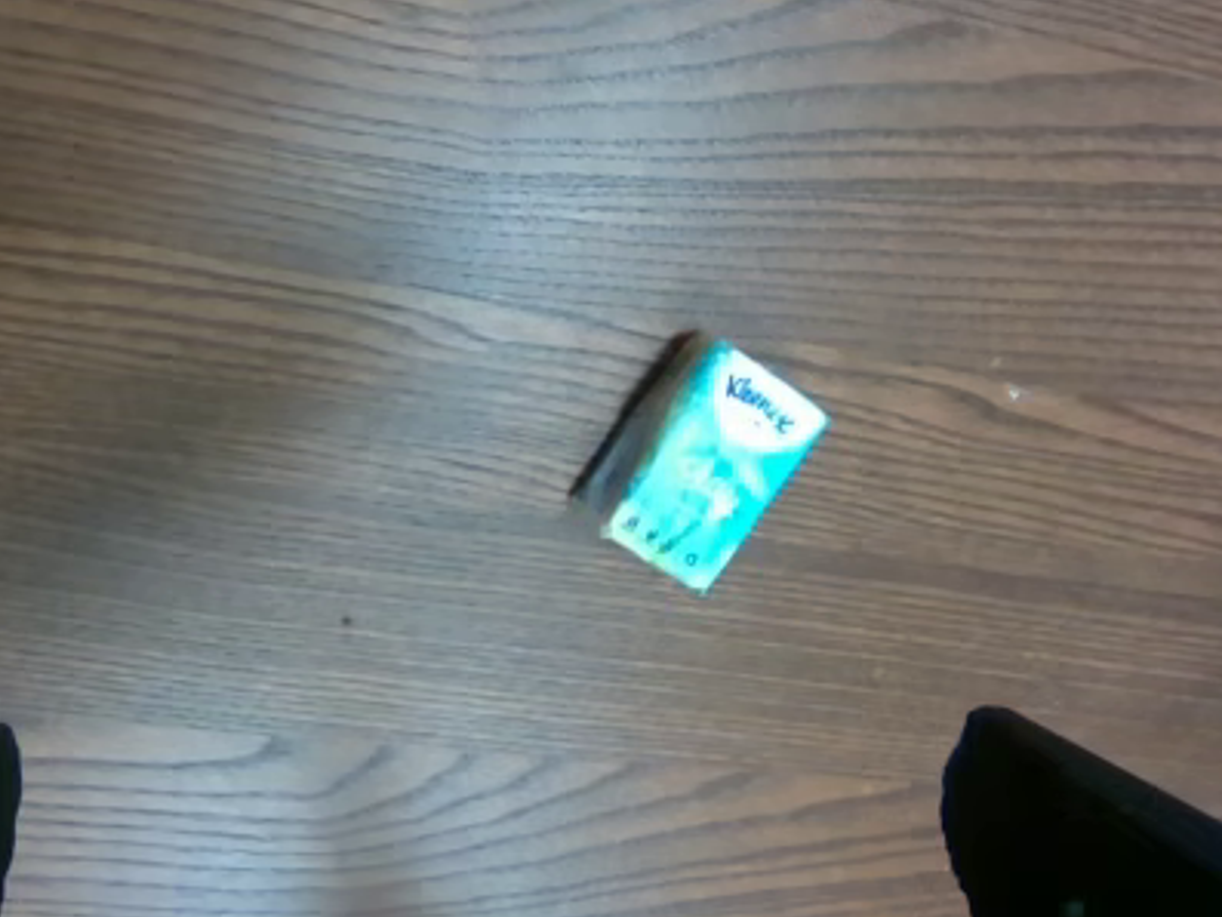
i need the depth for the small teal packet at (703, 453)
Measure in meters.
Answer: Close to 0.324 meters.
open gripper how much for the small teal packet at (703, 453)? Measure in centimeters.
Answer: That'd be about 7.2 centimeters.
